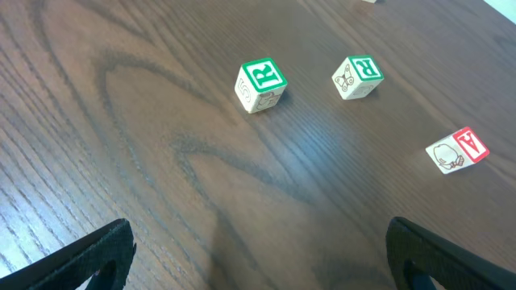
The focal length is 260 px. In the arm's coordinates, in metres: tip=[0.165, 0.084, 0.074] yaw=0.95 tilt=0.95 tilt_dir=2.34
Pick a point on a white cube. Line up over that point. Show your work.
White cube: at (459, 150)
Going straight down, the gripper lands at: (222, 259)
Error right in the picture ≈ 0.201 m
Error up in the picture ≈ 0.092 m
Picture right, in the arm's axes = (cos(yaw), sin(yaw)) = (cos(0.95), sin(0.95)) = (0.582, 0.813)
Picture up, in the arm's axes = (-sin(yaw), cos(yaw)) = (-0.813, 0.582)
Move = error right · picture right + error up · picture up = 0.201 · (0.582, 0.813) + 0.092 · (-0.813, 0.582) = (0.042, 0.217) m
Goal = tip + move = (0.165, 0.084) + (0.042, 0.217) = (0.207, 0.301) m
Length of the move = √(0.042² + 0.217²) = 0.221 m
Lined up before moving (within 0.02 m)? 0.221 ≥ 0.02, so no
